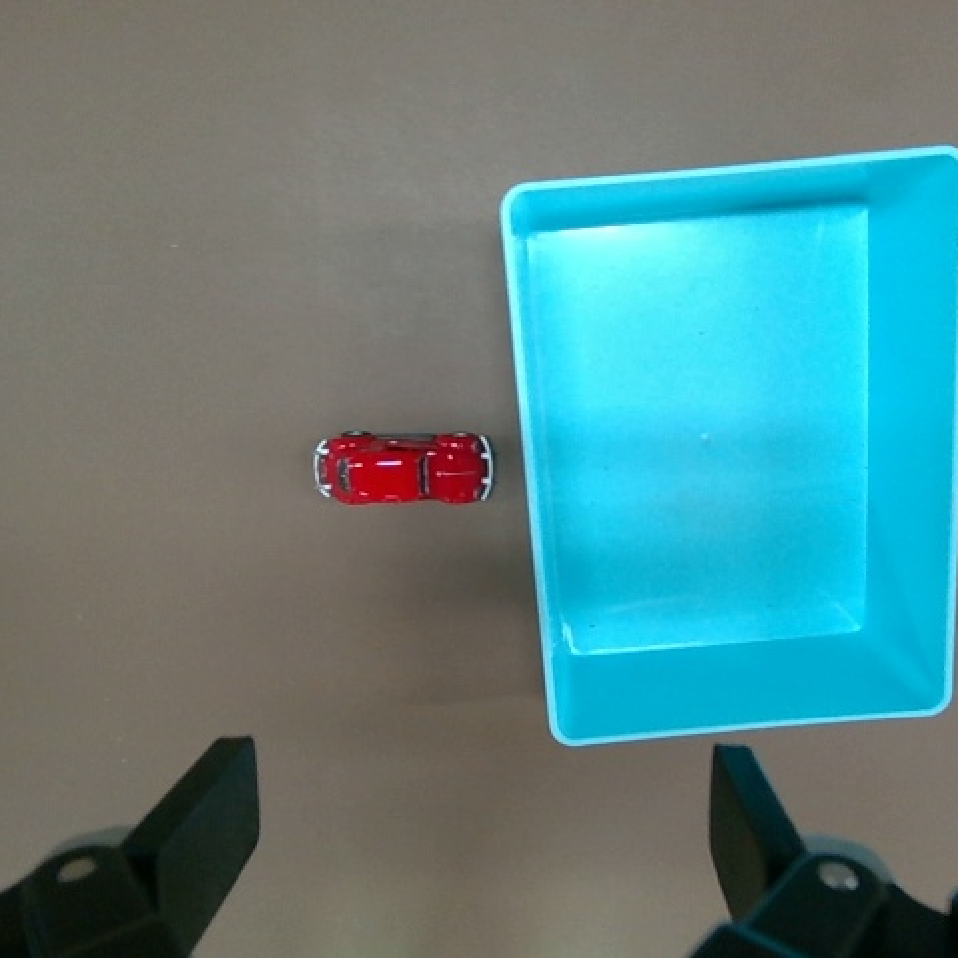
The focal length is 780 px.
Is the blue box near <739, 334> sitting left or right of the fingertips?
Right.
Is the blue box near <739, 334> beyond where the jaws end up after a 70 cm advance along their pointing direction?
No.
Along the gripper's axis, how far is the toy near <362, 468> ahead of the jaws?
33.0 cm.
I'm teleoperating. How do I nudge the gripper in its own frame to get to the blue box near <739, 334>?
14.5 cm to the right, 11.6 cm up and 36.0 cm forward.
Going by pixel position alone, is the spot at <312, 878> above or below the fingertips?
Below.
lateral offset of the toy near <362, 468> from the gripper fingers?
9.9 cm to the left.
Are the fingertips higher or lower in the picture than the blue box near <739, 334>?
Lower.
